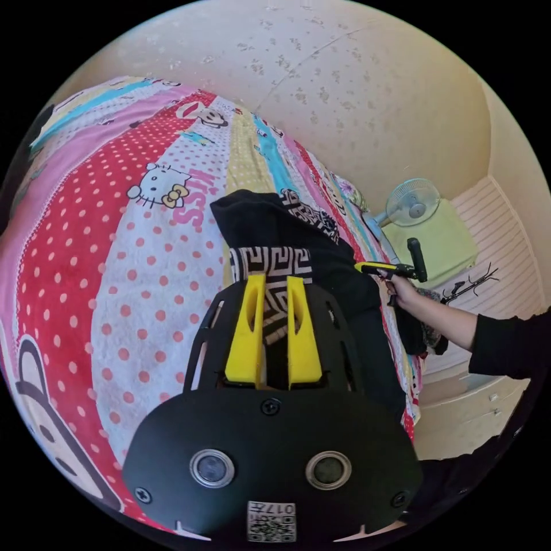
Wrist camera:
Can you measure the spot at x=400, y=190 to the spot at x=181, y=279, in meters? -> roughly 1.227 m
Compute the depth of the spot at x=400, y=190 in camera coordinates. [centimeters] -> roughly 76.1 cm
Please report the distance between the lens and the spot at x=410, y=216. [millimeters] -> roughly 843 mm
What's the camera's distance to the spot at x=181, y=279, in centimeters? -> roughly 12.0 cm
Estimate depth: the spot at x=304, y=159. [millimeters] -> roughly 690 mm
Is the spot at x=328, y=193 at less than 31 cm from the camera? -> no
